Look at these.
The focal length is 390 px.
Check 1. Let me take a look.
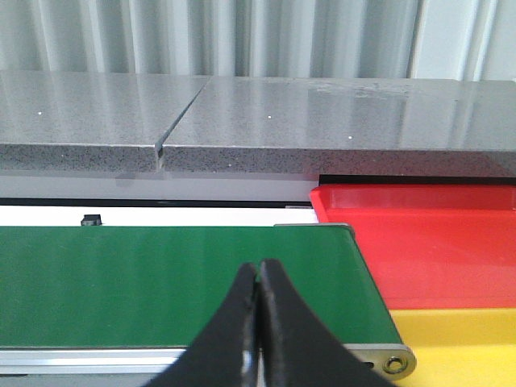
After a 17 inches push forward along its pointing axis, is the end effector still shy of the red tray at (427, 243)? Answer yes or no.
no

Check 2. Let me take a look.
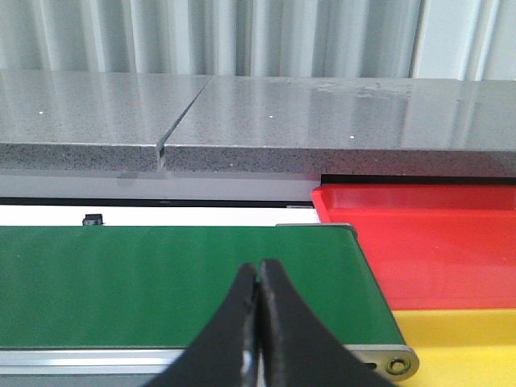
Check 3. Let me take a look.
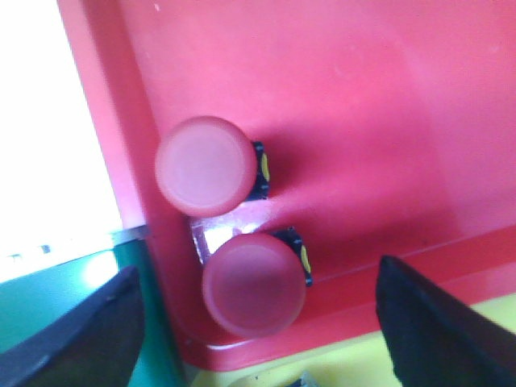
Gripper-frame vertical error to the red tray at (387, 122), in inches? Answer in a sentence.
Jog 1.2 inches up.

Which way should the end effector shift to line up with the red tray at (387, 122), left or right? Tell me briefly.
Right for the red tray at (387, 122).

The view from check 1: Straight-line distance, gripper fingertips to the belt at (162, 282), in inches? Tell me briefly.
Something like 7.9 inches.

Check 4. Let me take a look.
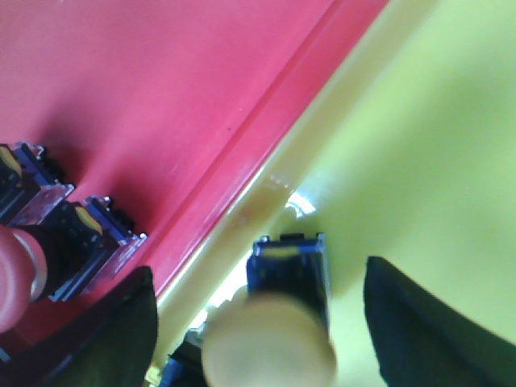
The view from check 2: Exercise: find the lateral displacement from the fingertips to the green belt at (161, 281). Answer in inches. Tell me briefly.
Maybe 2.9 inches left.

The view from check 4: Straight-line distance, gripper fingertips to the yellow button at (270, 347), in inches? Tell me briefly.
Looks like 0.7 inches.

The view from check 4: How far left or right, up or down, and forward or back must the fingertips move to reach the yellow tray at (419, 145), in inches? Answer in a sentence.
It needs 2.7 inches right, 1.1 inches up and 2.5 inches forward.

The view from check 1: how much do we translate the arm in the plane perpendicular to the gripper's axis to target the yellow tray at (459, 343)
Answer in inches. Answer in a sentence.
Move 6.5 inches right and 6.5 inches down.

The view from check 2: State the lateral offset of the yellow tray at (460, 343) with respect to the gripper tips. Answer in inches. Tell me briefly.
Looks like 6.5 inches right.

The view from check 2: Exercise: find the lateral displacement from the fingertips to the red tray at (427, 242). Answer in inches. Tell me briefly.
Around 8.1 inches right.

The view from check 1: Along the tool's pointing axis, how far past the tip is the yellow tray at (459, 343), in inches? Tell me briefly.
About 6.3 inches.

